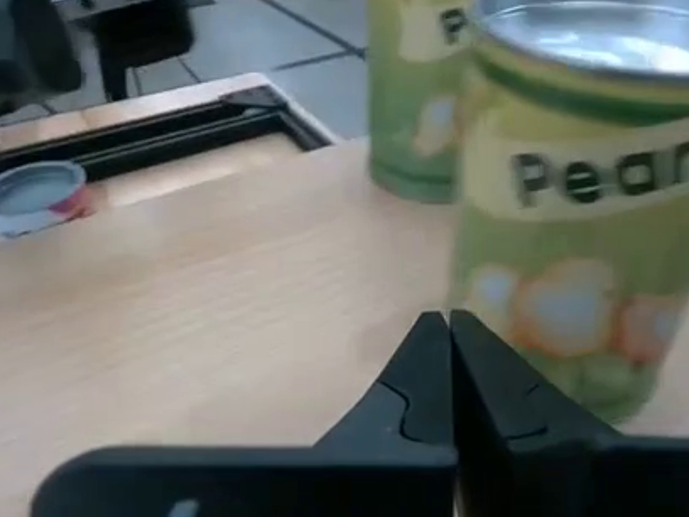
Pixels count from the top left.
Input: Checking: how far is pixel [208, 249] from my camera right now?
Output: Somewhere near 0.186 m.
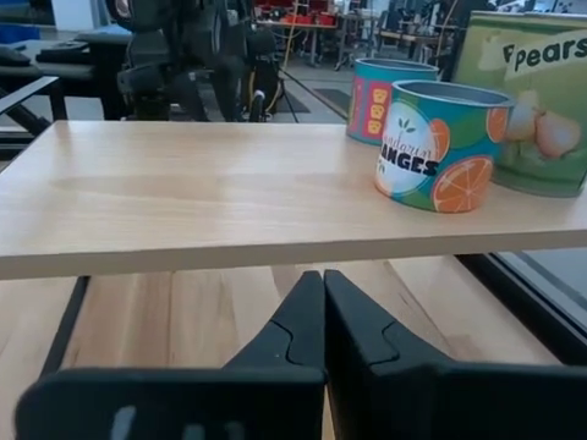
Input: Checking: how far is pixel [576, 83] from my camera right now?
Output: Somewhere near 0.229 m.
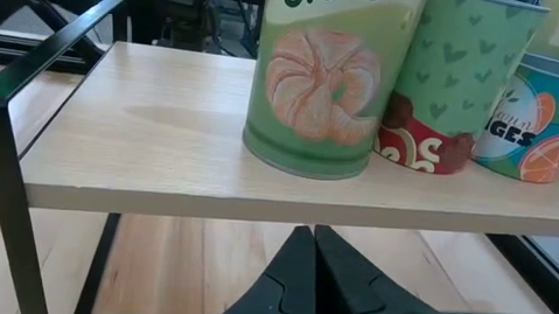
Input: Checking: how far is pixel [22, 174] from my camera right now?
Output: Somewhere near 0.139 m.
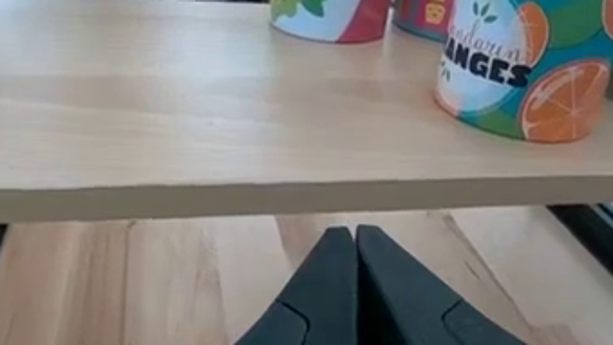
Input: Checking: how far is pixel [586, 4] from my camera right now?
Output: Somewhere near 0.199 m.
